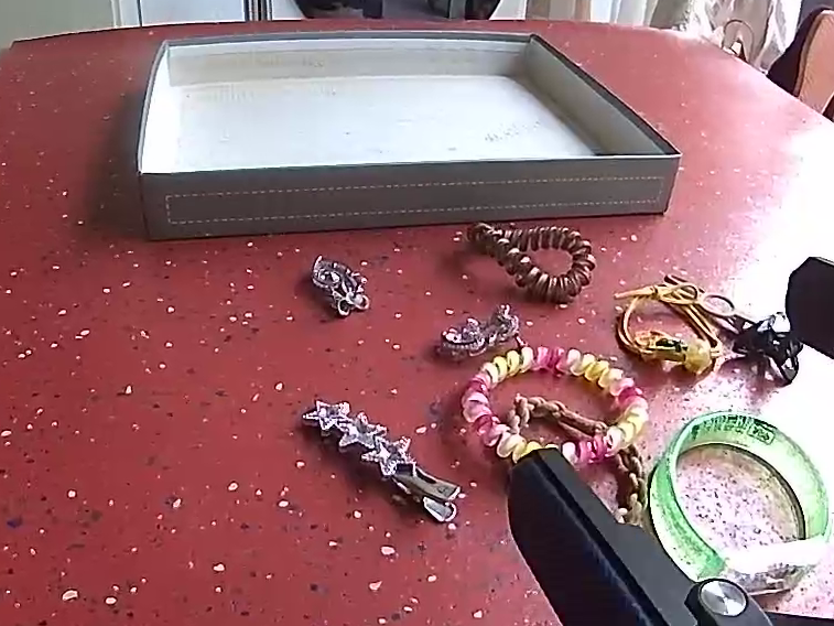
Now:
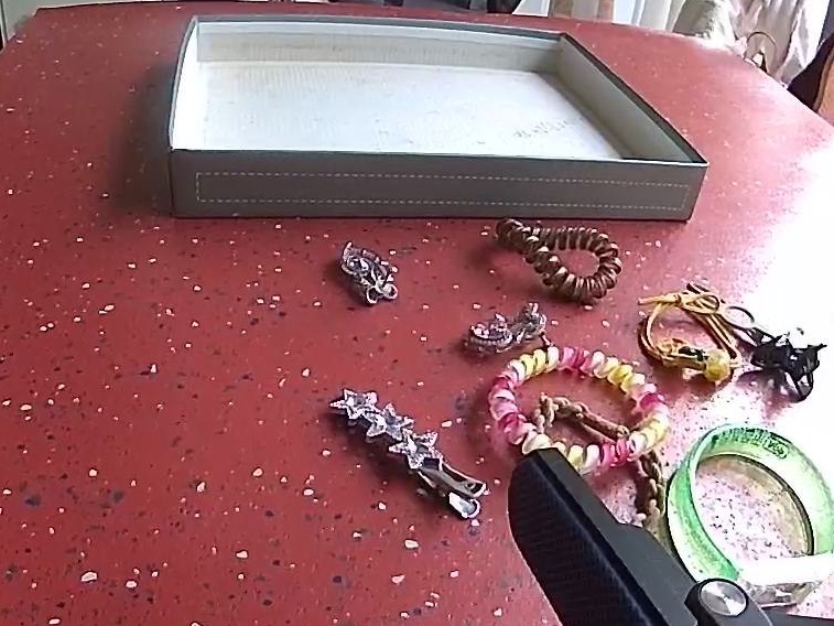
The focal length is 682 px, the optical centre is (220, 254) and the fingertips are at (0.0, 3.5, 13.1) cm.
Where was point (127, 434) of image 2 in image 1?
[104, 455]
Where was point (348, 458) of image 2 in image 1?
[322, 468]
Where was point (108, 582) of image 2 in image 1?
[89, 599]
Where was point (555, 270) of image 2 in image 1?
[528, 271]
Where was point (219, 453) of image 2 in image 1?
[195, 469]
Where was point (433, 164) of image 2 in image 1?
[402, 173]
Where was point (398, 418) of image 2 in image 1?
[370, 426]
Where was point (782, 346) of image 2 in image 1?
[764, 331]
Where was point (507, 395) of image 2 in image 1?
[480, 398]
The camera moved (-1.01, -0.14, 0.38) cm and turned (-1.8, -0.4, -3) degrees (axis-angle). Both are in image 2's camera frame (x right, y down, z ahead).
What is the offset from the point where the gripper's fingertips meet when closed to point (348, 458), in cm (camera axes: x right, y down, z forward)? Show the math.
In image 1: (322, 468)
Lens distortion: small
Corrected for the turn = (322, 468) rotated by (1.8, 0.4, 3) degrees = (315, 450)
Disparity in x = 315 - 348 = -33 px
Pixels from centre = 315 - 220 = 95 px
Depth = (focal length * move right - pixels from centre * move ahead) / disparity = (682 * (-1.01) - 95 * 0.38) / (-33) = (-688.82 - 36.1) / (-33) = -724.92 / (-33) = 22.0 cm
Right of the camera ~ 4.3 cm
Down from the camera ~ 6.9 cm
Offset = (right, down, depth) - fingertips = (4.3, 6.9, 22.0) - (0.0, 3.5, 13.1) = (4.3, 3.4, 8.9) cm
Would the fingertips close on that exact spot? no
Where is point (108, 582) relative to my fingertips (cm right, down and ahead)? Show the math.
In image 1: (89, 599)
Lens distortion: too large to triangulate
Depth ~ 17.9 cm
Right of the camera ~ -3.2 cm
Down from the camera ~ 9.5 cm
Offset = (right, down, depth) - fingertips = (-3.2, 9.5, 17.9) - (0.0, 3.5, 13.1) = (-3.2, 6.0, 4.8) cm
Would the fingertips close on that exact spot? no
